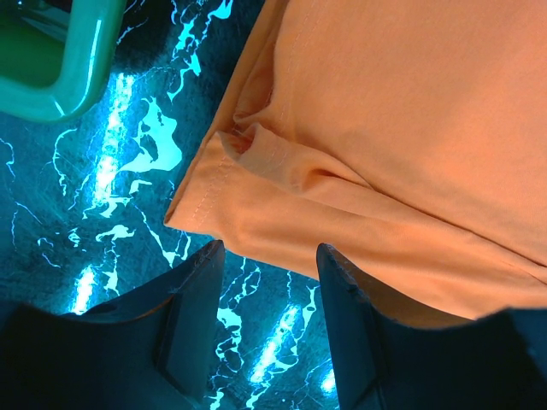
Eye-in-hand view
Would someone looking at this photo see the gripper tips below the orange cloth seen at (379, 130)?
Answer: yes
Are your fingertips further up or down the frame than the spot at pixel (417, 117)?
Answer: down
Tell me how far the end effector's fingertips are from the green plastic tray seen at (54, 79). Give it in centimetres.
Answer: 10.2 centimeters
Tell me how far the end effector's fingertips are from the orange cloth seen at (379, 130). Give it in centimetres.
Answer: 9.8 centimeters
